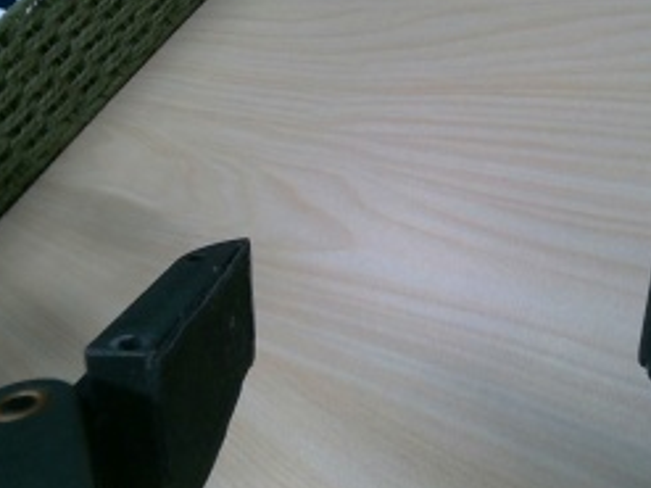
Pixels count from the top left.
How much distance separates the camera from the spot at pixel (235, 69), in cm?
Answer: about 34.1 cm
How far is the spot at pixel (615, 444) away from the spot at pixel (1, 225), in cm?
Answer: about 35.6 cm
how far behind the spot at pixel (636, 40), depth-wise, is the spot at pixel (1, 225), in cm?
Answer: about 16.0 cm
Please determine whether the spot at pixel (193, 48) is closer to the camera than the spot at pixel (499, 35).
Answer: no
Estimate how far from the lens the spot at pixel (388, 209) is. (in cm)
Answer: about 22.0 cm
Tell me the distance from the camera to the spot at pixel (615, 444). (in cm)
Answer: about 13.7 cm
